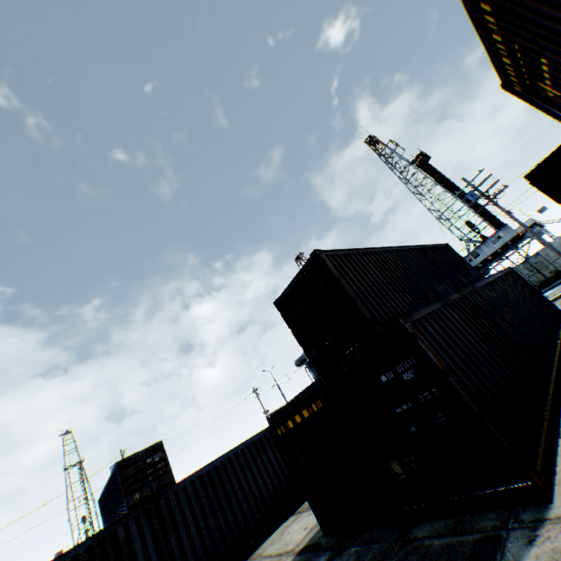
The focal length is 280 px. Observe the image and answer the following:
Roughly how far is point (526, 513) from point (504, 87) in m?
8.20

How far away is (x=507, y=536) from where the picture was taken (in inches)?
142

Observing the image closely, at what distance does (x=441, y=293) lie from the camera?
35.6 feet

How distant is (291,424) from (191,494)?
5117 mm

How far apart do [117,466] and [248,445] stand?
9839mm

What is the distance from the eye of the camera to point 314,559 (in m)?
6.19

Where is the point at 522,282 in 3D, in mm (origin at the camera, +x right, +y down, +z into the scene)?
(10794, 98, 12492)

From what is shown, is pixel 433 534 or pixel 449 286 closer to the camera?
pixel 433 534

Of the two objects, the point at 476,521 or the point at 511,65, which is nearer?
the point at 476,521

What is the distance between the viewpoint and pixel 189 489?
31.0 feet

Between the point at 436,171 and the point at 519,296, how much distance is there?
41.0m

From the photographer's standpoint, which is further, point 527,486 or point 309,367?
point 309,367

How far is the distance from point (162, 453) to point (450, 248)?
69.3ft

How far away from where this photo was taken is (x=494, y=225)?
129 ft

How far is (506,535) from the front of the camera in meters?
3.64

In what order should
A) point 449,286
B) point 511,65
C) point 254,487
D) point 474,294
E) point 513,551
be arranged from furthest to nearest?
point 449,286 → point 254,487 → point 474,294 → point 511,65 → point 513,551

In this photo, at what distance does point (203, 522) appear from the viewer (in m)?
9.07

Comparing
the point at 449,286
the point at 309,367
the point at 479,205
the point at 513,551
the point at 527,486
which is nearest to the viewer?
the point at 513,551

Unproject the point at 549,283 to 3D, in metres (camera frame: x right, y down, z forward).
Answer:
(28.44, 0.32, 29.69)

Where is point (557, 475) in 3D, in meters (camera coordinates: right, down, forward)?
(4.00, 2.81, 4.04)

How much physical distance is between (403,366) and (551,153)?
14939mm

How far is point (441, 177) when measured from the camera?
151ft

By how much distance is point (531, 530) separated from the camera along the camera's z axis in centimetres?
347
